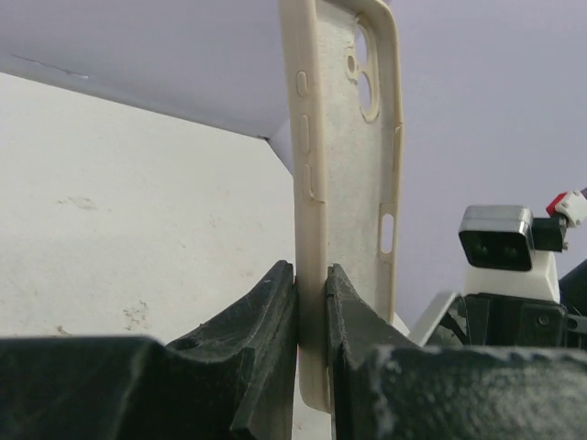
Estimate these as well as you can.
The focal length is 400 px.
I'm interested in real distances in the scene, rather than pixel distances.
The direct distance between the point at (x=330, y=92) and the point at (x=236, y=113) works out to 74 cm.
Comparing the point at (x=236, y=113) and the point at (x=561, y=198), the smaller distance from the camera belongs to the point at (x=561, y=198).
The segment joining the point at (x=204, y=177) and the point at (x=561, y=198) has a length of 51 cm.
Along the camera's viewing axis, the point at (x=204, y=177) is 64 cm out.
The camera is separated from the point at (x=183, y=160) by 64 cm.
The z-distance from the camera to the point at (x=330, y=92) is 14 cm.
